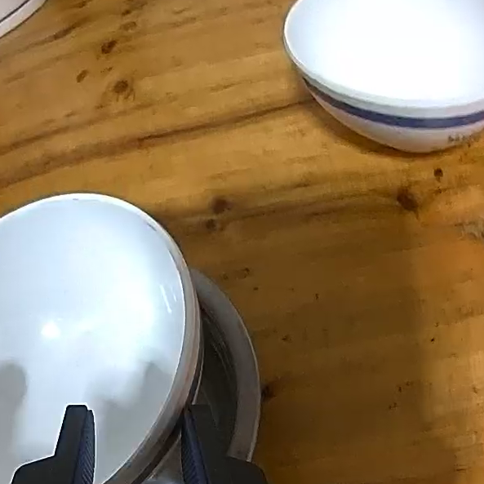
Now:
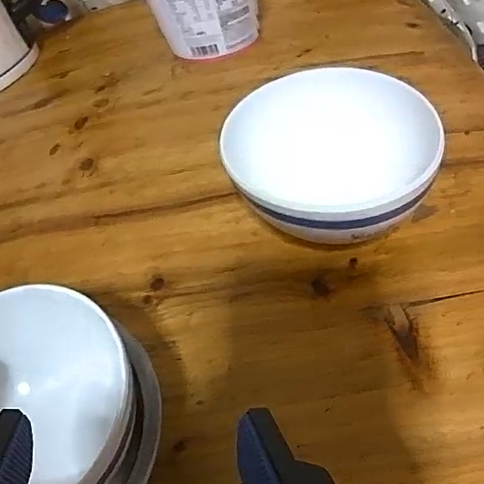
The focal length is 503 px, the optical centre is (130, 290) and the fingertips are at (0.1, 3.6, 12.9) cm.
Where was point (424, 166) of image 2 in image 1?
out of view
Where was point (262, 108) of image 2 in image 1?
[324, 6]
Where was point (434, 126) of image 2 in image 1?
out of view
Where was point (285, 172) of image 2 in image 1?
[363, 67]
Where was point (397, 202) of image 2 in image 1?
out of view
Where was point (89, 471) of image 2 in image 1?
[151, 431]
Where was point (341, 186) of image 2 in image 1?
[426, 82]
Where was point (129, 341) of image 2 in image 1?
[195, 271]
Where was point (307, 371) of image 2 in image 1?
[404, 296]
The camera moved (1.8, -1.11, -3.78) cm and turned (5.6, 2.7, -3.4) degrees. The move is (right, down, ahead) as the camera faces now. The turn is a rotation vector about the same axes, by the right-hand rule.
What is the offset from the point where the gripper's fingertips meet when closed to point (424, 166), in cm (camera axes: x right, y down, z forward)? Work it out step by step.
Same point in image 1: out of view, so can't triangulate
Estimated depth ≈ 19.9 cm
Right of the camera ≈ 13.6 cm
Down from the camera ≈ -5.7 cm
From the fingertips = (right, down, depth) − fingertips = (13.6, -5.7, 19.9) − (0.1, 3.6, 12.9) = (13.5, -9.3, 7.0) cm
Between the fingers? no
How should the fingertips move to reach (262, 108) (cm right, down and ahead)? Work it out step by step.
Same point in image 1: (324, 6)
Lens distortion: too large to triangulate
Estimated depth ≈ 25.3 cm
Right of the camera ≈ 7.1 cm
Down from the camera ≈ -9.8 cm
From the fingertips = (right, down, depth) − fingertips = (7.1, -9.8, 25.3) − (0.1, 3.6, 12.9) = (7.0, -13.4, 12.4) cm
Between the fingers? no
